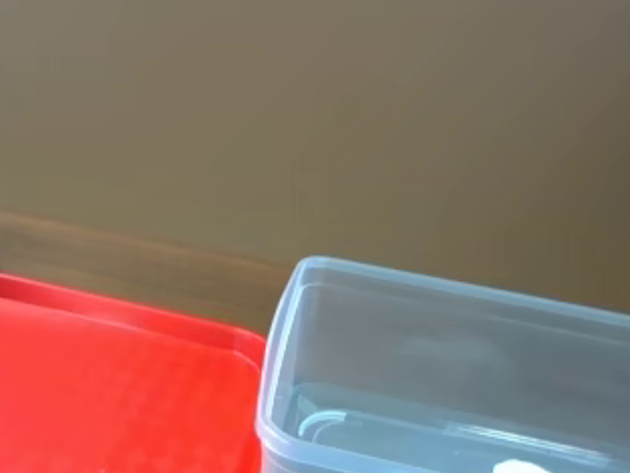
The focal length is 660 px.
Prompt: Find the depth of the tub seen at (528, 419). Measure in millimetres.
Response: About 419 millimeters.

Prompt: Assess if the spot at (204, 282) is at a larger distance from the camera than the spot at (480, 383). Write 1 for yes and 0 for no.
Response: 1

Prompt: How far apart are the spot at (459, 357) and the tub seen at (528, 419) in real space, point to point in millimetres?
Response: About 64 millimeters.

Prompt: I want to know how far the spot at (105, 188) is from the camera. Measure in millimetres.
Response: About 632 millimeters.

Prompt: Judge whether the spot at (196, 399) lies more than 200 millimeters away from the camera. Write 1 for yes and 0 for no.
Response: 1

